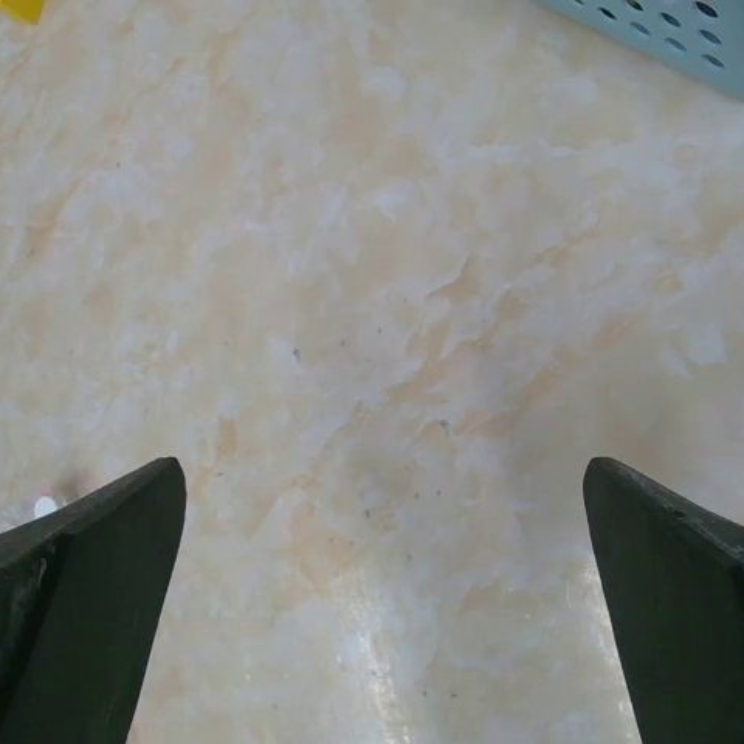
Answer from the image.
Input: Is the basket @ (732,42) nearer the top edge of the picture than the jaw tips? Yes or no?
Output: yes
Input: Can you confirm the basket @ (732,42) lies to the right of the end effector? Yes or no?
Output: yes
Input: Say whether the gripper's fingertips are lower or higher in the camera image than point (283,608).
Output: higher
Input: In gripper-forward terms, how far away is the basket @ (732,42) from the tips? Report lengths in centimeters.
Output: roughly 13 cm
